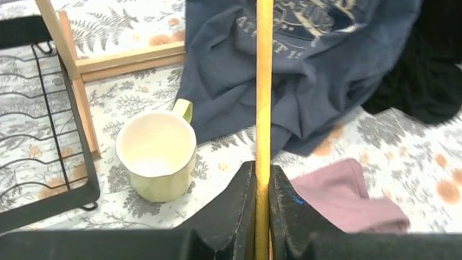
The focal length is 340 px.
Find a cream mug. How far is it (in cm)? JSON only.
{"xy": [155, 141], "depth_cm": 38.7}
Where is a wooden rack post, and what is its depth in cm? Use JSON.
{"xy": [94, 69], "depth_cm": 49.8}
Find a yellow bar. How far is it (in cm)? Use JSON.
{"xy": [264, 25], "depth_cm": 12.5}
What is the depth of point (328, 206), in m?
0.448
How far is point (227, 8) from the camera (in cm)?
52.5
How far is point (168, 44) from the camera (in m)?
0.529
